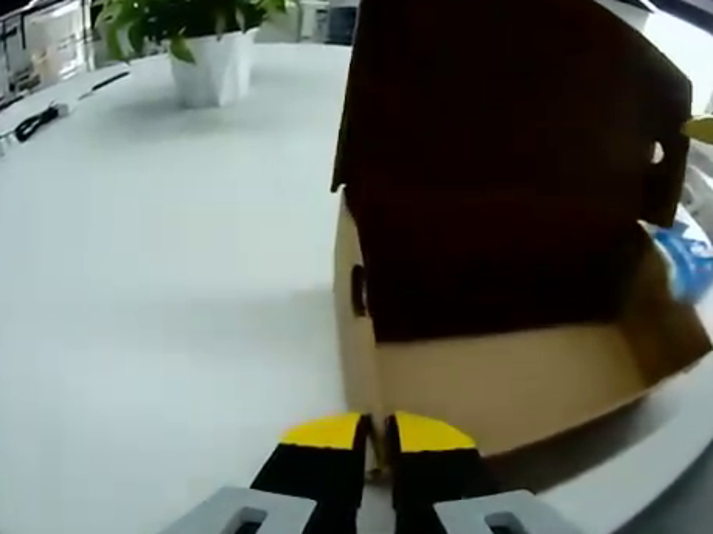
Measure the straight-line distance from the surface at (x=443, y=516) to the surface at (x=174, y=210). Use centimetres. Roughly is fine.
Approx. 33 centimetres.

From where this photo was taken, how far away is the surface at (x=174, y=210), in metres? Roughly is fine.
Approx. 0.29 metres.

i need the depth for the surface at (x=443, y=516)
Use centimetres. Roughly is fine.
Approx. 5 centimetres.

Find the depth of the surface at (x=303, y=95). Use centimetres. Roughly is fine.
Approx. 53 centimetres.

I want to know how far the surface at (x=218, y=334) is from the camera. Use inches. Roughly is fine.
Approx. 9 inches.

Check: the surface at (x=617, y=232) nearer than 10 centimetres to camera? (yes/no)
No.

